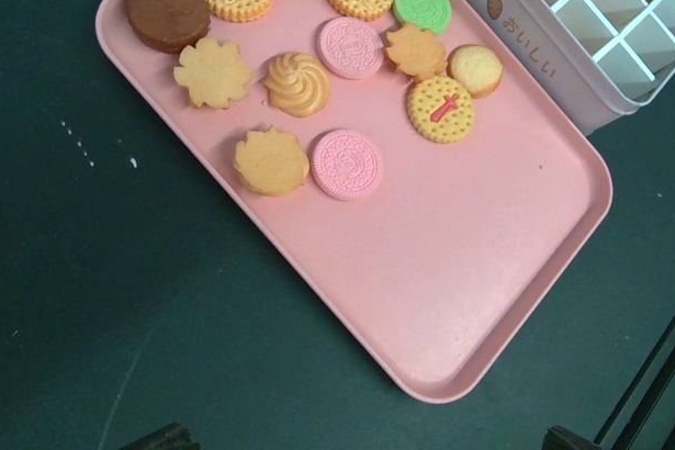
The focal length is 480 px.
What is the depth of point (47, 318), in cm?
22.9
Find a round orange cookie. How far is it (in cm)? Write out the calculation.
Location: (442, 114)
Edges: (433, 78), (449, 143)
Apparent span = √((449 - 433)² + (143 - 78)²) = 67 px
True span ≈ 4.6 cm
Distance from the camera = focal length · true span / apparent span = 480 · 4.6 / 67 = 33.0 cm
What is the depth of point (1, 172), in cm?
23.9
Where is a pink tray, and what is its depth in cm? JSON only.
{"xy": [432, 260], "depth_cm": 29.5}
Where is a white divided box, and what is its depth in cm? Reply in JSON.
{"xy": [604, 38], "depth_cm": 33.2}
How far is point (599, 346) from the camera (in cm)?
31.9
